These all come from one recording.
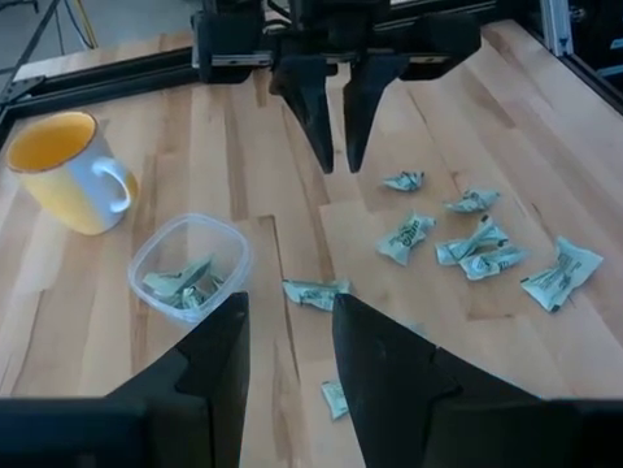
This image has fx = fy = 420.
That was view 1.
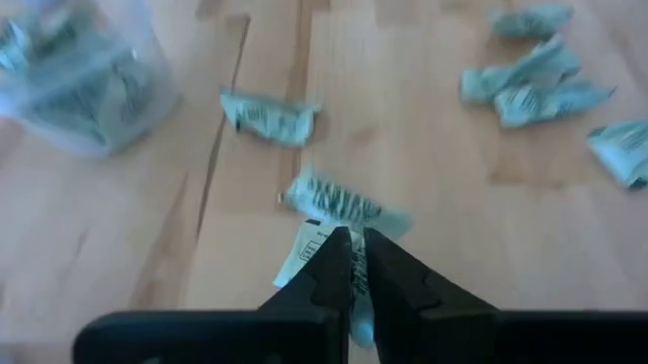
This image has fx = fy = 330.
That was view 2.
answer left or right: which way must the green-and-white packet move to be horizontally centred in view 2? left
